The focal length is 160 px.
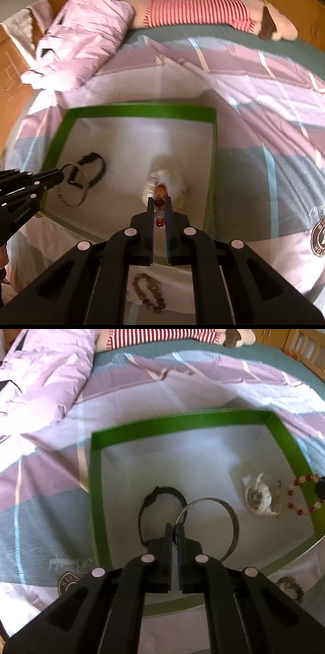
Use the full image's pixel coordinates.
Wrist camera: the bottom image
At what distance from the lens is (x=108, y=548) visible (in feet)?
0.503

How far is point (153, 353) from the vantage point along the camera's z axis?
1.406ft

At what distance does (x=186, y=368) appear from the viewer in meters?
0.363

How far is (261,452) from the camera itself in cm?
23.7

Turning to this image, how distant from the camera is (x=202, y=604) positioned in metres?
0.105

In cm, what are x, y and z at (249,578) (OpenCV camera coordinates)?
(4.0, 4.2, 5.9)

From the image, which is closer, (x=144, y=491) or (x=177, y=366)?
(x=144, y=491)

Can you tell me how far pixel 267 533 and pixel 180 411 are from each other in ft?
0.871

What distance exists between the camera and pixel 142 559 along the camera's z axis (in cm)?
7.8

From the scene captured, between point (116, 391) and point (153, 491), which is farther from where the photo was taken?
point (116, 391)

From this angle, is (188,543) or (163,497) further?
(163,497)

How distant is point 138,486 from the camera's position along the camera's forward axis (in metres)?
0.223

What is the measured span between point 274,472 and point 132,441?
0.233 metres

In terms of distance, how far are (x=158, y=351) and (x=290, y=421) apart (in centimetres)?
53.4

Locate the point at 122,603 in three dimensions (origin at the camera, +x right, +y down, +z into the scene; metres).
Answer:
(-0.017, 0.044, 0.050)

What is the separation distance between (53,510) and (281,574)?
1.200ft

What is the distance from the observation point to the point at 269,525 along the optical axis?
0.627 ft
